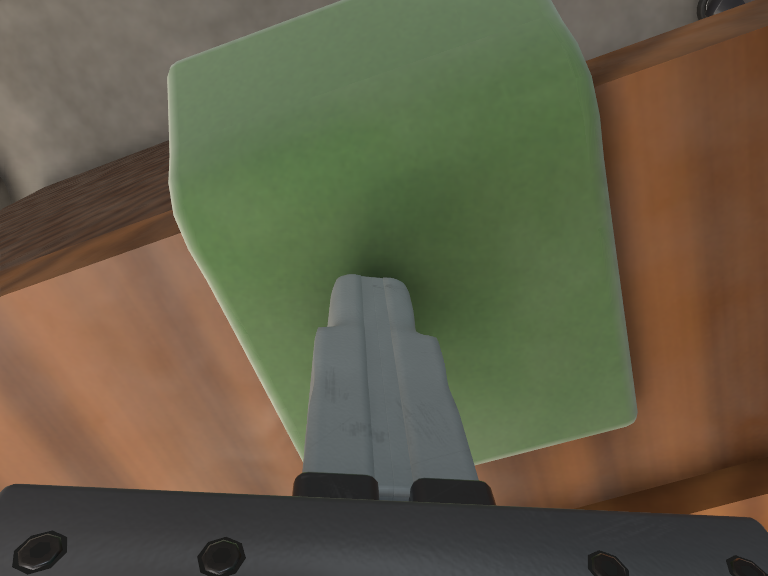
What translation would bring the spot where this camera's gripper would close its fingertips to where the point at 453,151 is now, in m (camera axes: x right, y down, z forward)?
(0.024, -0.045, -0.013)

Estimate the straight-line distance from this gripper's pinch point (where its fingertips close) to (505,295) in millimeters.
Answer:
43

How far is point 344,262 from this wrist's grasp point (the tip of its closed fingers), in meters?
0.018

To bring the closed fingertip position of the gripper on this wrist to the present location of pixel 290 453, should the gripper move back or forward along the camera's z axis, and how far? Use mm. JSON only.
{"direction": "forward", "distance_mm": 49}

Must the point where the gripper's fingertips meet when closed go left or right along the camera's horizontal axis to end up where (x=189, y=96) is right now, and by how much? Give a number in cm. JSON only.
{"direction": "left", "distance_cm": 5.4}

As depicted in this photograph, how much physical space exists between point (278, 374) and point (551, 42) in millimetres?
124

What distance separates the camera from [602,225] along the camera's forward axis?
152 millimetres

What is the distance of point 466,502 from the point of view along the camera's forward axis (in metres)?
0.078

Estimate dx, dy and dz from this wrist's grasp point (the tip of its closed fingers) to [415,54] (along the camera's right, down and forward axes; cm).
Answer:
(1.4, -7.4, -0.4)

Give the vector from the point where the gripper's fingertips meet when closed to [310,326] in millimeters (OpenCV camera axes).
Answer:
(-17, 3, 11)

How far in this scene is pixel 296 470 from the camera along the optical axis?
8.12 inches

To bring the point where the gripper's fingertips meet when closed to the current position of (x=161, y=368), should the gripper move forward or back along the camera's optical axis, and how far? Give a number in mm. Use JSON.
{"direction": "forward", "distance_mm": 30}

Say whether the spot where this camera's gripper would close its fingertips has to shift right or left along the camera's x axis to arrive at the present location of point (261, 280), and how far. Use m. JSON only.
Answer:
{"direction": "left", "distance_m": 0.031}

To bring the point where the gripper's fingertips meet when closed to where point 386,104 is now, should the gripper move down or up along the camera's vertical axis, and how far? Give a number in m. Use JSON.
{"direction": "up", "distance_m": 0.058}

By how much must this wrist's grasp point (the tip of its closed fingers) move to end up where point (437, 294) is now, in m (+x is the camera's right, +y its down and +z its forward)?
(0.021, -0.007, 0.007)

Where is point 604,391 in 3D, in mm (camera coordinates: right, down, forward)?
(74, 35, 178)

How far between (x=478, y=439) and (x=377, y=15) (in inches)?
5.56

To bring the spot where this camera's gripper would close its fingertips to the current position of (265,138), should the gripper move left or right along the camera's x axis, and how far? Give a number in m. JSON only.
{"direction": "left", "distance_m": 0.028}

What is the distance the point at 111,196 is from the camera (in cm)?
54.5

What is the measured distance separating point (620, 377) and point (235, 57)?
0.161m
